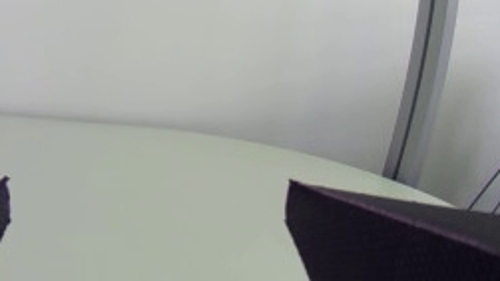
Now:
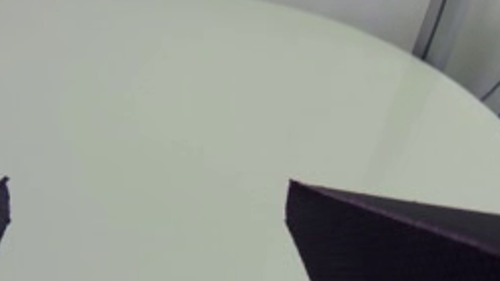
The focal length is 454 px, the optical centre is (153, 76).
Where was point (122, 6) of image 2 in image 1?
[86, 133]
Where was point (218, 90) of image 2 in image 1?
[184, 204]
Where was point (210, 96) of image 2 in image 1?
[175, 209]
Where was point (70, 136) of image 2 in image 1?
[25, 234]
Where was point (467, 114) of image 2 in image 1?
hidden
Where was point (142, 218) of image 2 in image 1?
out of view
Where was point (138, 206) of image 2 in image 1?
out of view
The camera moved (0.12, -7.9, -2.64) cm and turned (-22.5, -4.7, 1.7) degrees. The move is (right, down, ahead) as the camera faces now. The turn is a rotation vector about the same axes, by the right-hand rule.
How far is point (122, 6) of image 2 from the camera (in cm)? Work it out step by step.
Same point in image 1: (86, 133)
Lens distortion: small
Without the rotation = (86, 133) rotated by (22.5, 4.7, -1.7) degrees = (122, -47)
Parallax in y = -47 − 6 = -53 px
Pixels from centre = -47 − 76 = -123 px
Depth = (focal length × move down − pixels from centre × move ahead) ÷ parallax = (454 × (-7.9) − (-123) × (-2.64)) ÷ (-53) = (-3586.6 − 324.72) ÷ (-53) = -3911.32 ÷ (-53) = 73.8 cm
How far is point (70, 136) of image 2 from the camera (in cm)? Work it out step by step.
Same point in image 1: (25, 234)
Lens distortion: too large to triangulate
Estimated depth ≈ 48.3 cm
